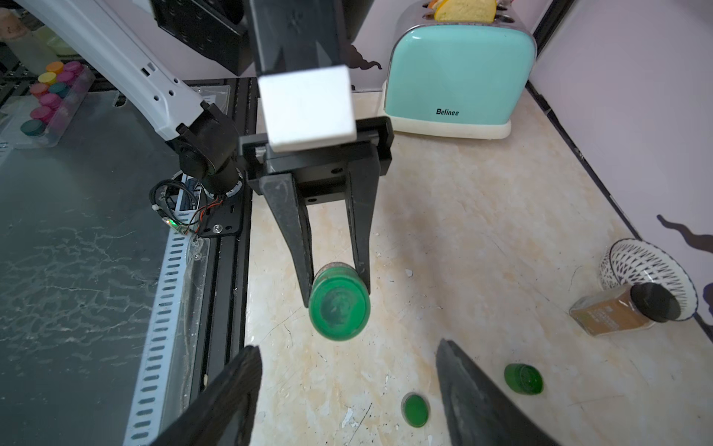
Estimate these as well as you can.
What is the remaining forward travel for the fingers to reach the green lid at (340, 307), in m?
Along the tool axis, the green lid at (340, 307) sits beyond the tool tip by 0.037 m.
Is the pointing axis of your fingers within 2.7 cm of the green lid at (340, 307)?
yes
